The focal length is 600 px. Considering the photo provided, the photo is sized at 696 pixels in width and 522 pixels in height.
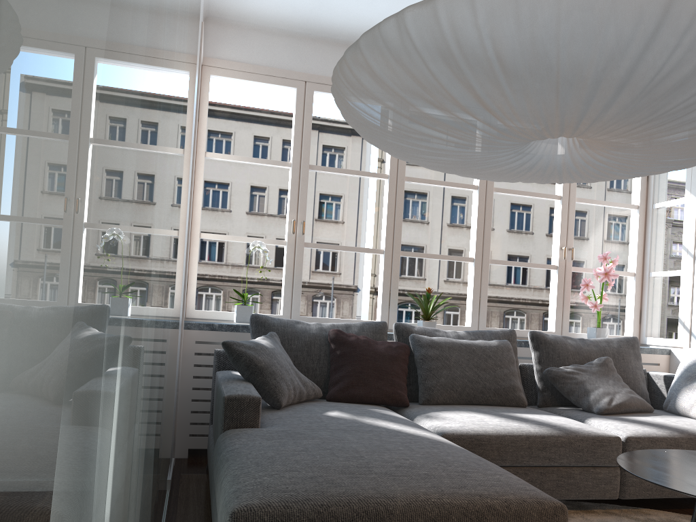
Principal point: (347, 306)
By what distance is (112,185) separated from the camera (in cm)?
52

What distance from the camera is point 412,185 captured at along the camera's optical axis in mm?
54764

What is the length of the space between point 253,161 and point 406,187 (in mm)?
52200

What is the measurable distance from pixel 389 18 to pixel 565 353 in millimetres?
2839

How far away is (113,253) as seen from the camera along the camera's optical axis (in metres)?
0.56

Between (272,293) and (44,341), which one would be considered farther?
(272,293)

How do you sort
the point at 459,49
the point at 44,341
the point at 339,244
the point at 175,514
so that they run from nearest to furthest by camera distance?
the point at 44,341 → the point at 459,49 → the point at 175,514 → the point at 339,244

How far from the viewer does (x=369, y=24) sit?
388 cm

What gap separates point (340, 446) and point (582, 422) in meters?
1.74

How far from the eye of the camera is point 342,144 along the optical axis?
191 feet

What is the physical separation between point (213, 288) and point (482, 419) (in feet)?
192

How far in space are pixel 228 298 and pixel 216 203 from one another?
9.55m

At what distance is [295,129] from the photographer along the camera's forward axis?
405 centimetres

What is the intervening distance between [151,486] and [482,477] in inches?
38.5

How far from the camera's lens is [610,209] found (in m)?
50.0

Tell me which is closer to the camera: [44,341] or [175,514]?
[44,341]

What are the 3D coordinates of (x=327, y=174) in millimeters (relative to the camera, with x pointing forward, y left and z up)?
(58515, 1952, 12837)

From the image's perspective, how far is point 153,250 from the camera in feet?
3.33

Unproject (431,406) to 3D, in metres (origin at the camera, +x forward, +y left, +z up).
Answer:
(3.27, -0.45, -0.55)

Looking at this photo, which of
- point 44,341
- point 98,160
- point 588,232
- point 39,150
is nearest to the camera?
point 39,150

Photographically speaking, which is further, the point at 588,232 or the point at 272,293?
the point at 272,293

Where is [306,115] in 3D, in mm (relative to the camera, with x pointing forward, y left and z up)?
(4072, 283, 1289)

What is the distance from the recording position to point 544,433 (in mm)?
2833
